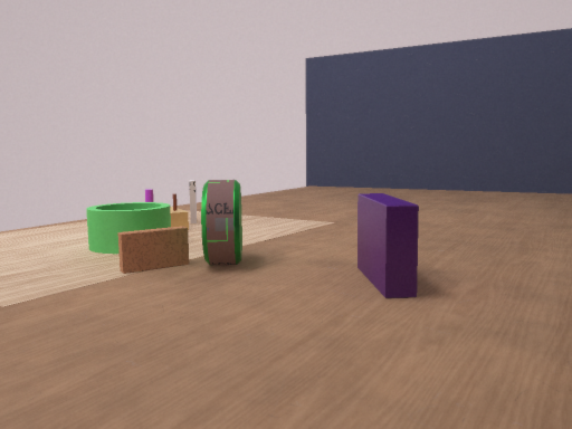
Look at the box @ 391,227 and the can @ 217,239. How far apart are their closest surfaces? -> 0.112m
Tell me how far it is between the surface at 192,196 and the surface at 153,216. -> 0.207m
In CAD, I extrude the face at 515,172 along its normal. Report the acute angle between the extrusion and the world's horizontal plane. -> 0 degrees
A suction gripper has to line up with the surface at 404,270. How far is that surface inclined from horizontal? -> 90 degrees
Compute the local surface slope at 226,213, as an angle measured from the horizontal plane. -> 71 degrees
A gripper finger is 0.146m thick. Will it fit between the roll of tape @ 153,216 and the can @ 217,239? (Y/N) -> N
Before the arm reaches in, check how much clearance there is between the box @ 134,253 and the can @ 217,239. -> 0.018m
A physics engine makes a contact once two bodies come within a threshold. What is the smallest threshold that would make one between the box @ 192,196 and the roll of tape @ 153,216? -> 0.132m
